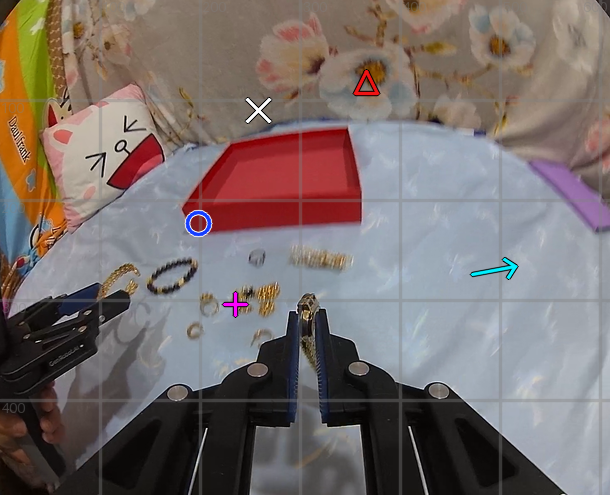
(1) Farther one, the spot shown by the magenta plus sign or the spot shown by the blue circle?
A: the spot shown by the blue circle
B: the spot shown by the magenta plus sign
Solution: A
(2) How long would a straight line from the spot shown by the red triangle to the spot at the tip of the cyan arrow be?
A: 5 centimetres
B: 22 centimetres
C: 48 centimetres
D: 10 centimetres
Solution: C
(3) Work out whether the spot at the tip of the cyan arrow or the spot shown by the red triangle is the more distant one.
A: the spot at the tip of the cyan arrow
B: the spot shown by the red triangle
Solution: B
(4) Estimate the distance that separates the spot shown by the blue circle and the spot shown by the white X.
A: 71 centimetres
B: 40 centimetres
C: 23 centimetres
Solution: B
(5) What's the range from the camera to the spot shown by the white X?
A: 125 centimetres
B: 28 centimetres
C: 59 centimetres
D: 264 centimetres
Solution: C
